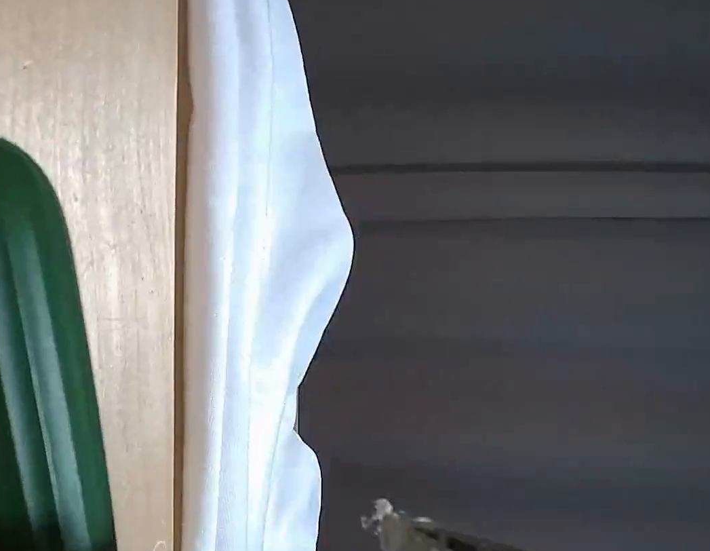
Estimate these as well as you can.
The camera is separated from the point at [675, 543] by 1.051 m.
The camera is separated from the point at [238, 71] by 0.232 m.
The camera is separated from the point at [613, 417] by 1.046 m.
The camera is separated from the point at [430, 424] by 1.070 m.
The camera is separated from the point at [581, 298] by 1.035 m.
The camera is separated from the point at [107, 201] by 0.167 m.
